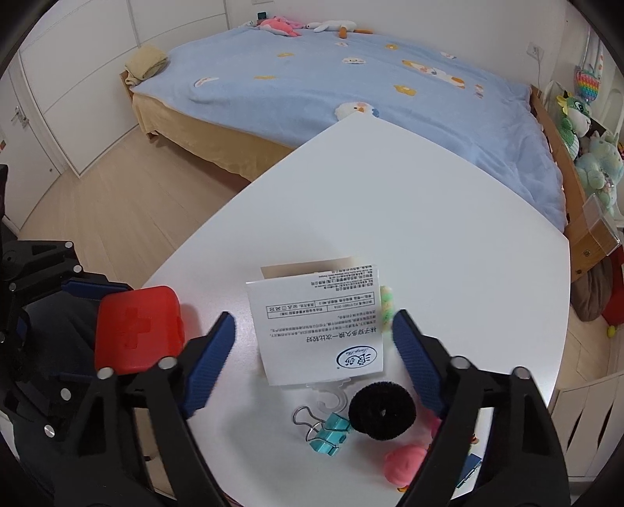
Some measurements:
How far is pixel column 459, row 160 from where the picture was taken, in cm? 23.2 cm.
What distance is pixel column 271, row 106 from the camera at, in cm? The depth is 43.6 cm.
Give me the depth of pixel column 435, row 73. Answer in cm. The camera is 64.9 cm from pixel column 435, row 73.
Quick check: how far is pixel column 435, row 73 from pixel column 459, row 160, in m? Close to 0.786 m.
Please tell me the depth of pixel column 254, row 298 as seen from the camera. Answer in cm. It's 11.2 cm away.
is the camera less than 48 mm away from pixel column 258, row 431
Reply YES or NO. NO
